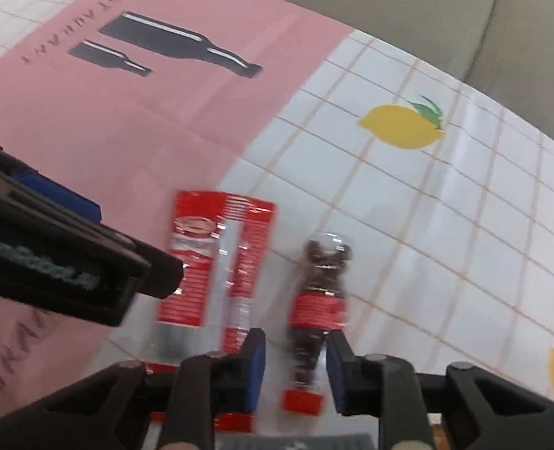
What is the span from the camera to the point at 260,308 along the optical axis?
0.221 meters

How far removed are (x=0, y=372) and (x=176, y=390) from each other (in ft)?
0.613

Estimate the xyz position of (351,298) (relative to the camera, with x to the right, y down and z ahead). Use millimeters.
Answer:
(44, 43, 229)

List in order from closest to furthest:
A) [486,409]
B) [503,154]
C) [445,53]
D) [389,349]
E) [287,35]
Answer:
[486,409] < [389,349] < [503,154] < [287,35] < [445,53]

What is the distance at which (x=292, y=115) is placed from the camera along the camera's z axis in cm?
29.3

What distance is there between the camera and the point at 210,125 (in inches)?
11.06

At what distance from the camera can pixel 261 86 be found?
30.6cm

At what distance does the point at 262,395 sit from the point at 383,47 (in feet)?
1.080

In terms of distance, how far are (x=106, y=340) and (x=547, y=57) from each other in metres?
0.578

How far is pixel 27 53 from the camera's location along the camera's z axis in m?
0.313

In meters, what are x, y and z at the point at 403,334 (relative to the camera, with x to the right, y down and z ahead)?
(0.075, 0.065, 0.221)

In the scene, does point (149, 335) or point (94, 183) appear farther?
point (94, 183)

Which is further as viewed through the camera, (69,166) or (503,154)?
(503,154)

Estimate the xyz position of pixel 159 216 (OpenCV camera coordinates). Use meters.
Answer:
(-0.074, -0.006, 0.242)

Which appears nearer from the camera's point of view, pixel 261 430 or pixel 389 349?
pixel 261 430

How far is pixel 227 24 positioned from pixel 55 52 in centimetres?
17.1

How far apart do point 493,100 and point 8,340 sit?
1.473ft

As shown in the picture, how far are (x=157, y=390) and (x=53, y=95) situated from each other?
299mm

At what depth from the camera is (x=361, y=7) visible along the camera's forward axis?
39.6 cm

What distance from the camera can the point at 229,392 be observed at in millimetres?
90

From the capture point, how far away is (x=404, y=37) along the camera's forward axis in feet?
1.257

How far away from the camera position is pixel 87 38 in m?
0.324

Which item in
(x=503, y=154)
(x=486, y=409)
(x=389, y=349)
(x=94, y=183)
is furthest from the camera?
(x=503, y=154)
